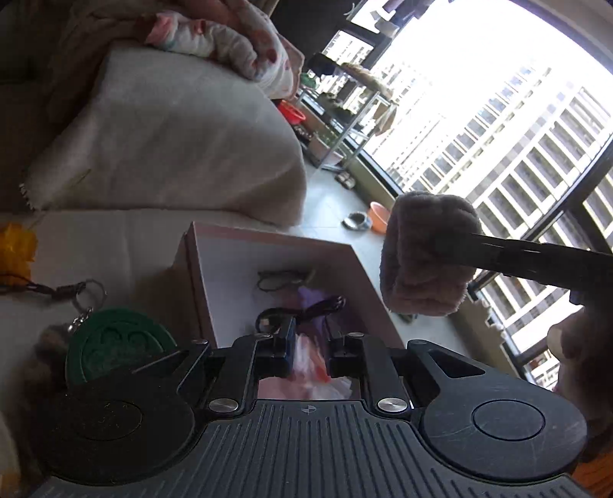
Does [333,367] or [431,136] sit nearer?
[333,367]

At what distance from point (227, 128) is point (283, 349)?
0.23 meters

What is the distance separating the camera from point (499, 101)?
1.61 m

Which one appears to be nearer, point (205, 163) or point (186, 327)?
point (186, 327)

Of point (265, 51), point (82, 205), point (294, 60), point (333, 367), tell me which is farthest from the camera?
point (294, 60)

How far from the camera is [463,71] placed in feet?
5.55

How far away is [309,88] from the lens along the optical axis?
7.009ft

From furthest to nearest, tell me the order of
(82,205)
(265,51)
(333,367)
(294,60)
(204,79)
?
(294,60), (265,51), (204,79), (82,205), (333,367)

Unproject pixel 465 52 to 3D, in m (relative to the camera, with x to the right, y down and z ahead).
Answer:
(1.262, -1.609, 1.609)

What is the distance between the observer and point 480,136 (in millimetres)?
1790

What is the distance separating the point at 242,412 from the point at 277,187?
301 millimetres

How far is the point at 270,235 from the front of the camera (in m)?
0.27

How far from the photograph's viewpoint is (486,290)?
181.3 cm

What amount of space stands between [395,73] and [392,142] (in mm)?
632

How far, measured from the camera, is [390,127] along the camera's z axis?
2.04 metres

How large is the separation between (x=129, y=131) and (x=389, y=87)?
6.682 ft

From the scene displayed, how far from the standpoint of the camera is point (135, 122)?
19.1cm

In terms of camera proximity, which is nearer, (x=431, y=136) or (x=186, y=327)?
(x=186, y=327)

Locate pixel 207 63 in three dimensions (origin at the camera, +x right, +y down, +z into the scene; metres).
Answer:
(-0.135, -0.255, 0.307)

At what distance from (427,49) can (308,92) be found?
3.642ft

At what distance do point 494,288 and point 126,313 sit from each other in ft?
7.34

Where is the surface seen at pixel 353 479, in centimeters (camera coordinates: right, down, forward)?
(0.8, 4.2, 4.0)

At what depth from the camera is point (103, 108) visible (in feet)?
0.54
